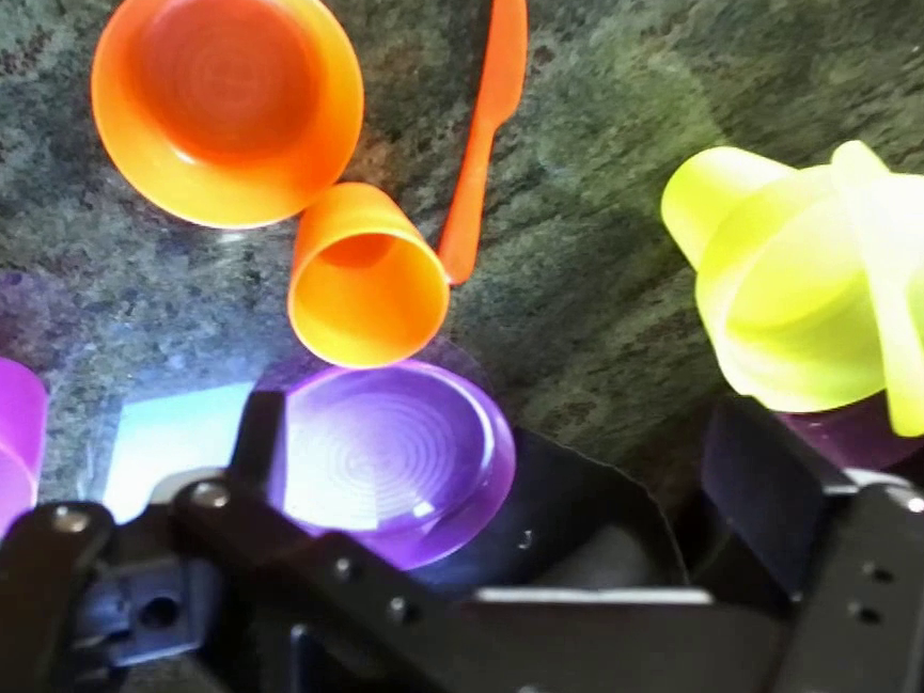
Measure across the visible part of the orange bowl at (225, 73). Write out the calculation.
True size ≈ 12.1 cm
Opposite edges: (91, 94), (362, 94)
Size in the image = 362 - 91 = 271 px
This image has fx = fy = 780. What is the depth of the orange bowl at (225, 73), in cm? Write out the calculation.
Depth = focal length × true size / size in the image = 780 × 12.1 / 271 = 34.8 cm
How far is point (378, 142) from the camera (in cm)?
41.8
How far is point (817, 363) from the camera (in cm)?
38.9
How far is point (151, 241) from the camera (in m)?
0.433
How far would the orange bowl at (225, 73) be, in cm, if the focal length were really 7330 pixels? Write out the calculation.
Depth = focal length × true size / size in the image = 7330 × 12.1 / 271 = 327.3 cm
